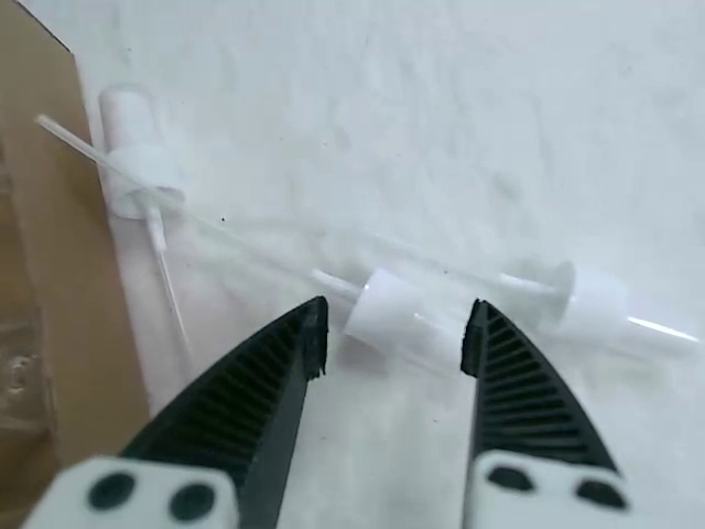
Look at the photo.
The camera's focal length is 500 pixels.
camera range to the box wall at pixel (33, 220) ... 5.6 inches.
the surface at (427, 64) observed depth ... 7.7 inches.
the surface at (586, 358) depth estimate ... 6.5 inches.
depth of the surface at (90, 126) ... 7.8 inches.
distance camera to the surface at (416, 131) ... 7.4 inches.
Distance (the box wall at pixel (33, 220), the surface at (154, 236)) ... 1.8 inches.
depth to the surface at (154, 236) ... 7.3 inches.
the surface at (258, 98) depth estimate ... 7.9 inches.
